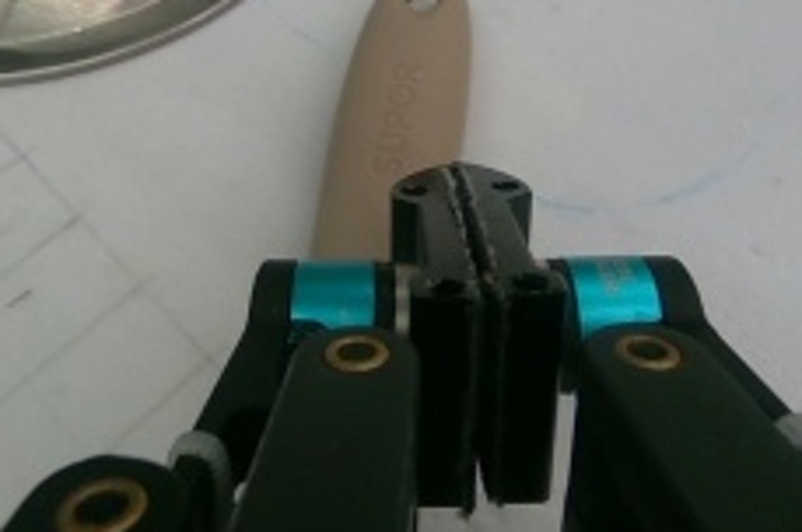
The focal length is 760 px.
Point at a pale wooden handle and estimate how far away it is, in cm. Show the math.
Location: (404, 106)
Endpoints: (342, 99), (462, 123)
Size in pixels = √((462 - 342)² + (123 - 99)²) = 122 px
True size ≈ 2.1 cm
Distance = focal length × true size / size in pixels = 760 × 2.1 / 122 = 13.1 cm
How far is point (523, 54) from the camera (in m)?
0.158
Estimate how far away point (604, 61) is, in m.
0.157
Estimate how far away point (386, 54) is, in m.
0.135
